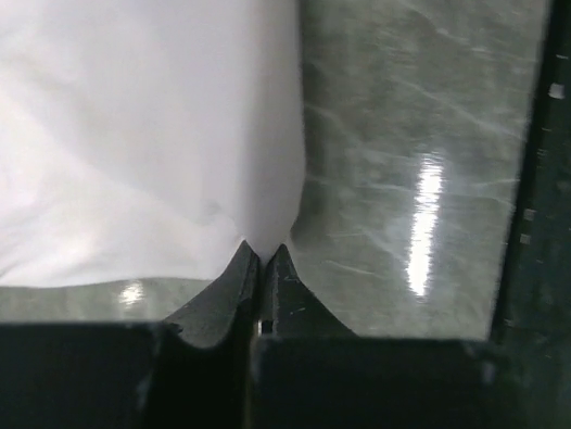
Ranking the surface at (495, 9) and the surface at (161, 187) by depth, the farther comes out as the surface at (161, 187).
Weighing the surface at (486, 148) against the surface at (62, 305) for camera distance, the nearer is the surface at (486, 148).
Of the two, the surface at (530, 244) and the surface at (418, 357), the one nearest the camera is the surface at (418, 357).
